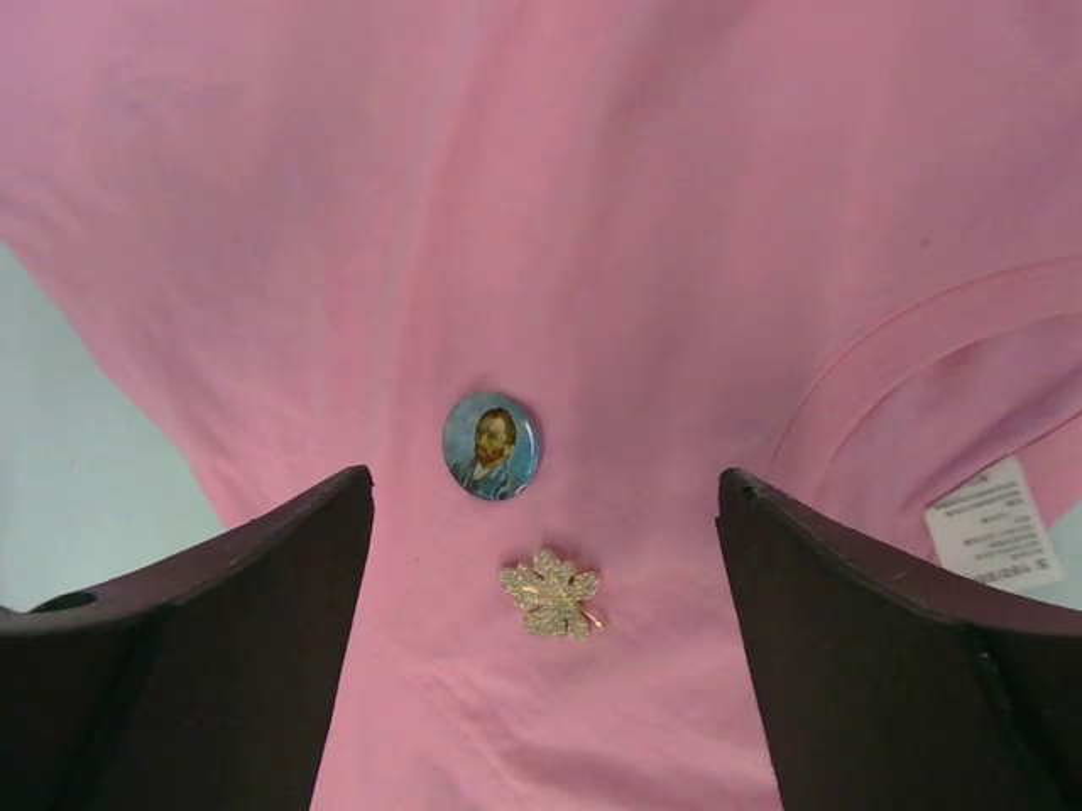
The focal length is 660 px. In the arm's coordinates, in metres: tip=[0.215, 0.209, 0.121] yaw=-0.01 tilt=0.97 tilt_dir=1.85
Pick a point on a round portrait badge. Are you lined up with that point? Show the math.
Round portrait badge: pixel (491, 431)
Where the gripper would land if lowered straight down: (650, 461)
Error right in the image ≈ -0.061 m
Error up in the image ≈ 0.010 m
Image right, in the arm's axes = (cos(yaw), sin(yaw)) = (cos(-0.01), sin(-0.01)) = (1.000, -0.010)
Image up, in the arm's axes = (-sin(yaw), cos(yaw)) = (0.010, 1.000)
Move = error right · image right + error up · image up = -0.061 · (1.000, -0.010) + 0.010 · (0.010, 1.000) = (-0.061, 0.011) m
Target = tip + move = (0.215, 0.209) + (-0.061, 0.011) = (0.154, 0.220) m
Distance to move = √((-0.061)² + 0.011²) = 0.062 m
Lined up (within 0.02 m)? 0.062 ≥ 0.02, so no
